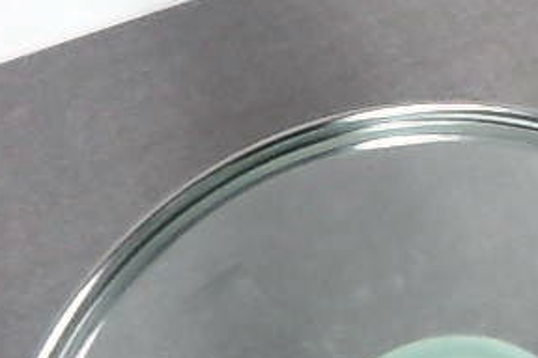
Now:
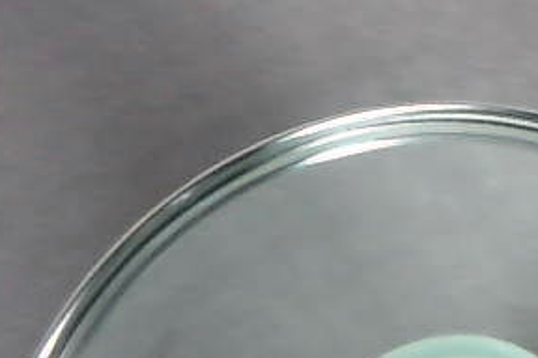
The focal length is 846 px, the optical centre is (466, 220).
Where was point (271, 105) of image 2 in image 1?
hidden
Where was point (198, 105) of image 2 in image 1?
hidden
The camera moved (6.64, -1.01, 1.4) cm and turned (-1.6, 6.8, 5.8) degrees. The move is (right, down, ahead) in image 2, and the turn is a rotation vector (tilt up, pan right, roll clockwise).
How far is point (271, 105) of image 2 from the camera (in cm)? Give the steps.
Same point in image 1: hidden, so can't triangulate
Depth ≈ 44.8 cm
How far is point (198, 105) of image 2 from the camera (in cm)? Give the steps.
Same point in image 1: hidden, so can't triangulate
Depth ≈ 44.5 cm
